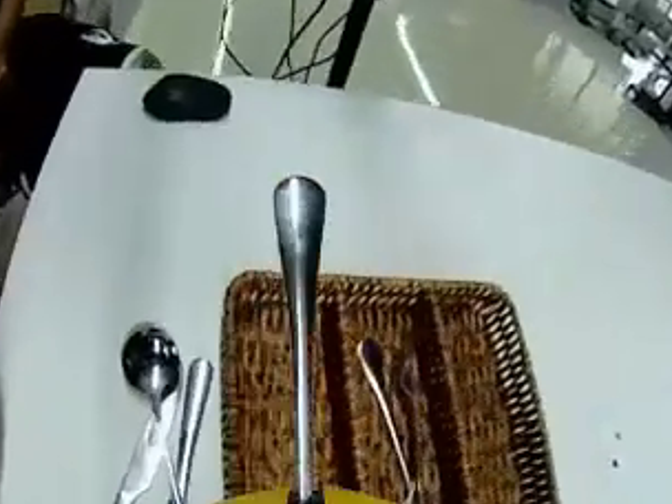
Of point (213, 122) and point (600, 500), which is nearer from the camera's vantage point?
point (600, 500)

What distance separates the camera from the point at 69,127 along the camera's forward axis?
1.458 ft

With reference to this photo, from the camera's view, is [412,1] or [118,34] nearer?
[118,34]

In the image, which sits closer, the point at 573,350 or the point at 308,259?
the point at 308,259

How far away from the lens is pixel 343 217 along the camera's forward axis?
0.48 meters

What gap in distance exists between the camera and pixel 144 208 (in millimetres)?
413

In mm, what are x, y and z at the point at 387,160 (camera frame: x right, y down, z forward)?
(63, -110, 551)

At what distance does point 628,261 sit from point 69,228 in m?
0.72

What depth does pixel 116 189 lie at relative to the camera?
1.364 ft

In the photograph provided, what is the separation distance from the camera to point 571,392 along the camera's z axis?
43.9 centimetres

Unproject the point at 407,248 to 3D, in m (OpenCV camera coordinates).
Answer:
(0.075, -0.004, 0.482)

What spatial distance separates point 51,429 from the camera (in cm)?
27.3

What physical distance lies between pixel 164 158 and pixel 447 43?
2.76 metres

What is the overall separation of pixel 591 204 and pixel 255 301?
21.57 inches

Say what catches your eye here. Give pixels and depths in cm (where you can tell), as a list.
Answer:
- utensil handle (299,319)
- spoon (147,376): 32.2 cm
- white table (648,319): 54.7 cm

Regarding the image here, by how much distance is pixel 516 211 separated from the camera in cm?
57.1

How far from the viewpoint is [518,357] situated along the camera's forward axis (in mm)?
386

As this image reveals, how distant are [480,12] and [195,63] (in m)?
2.62
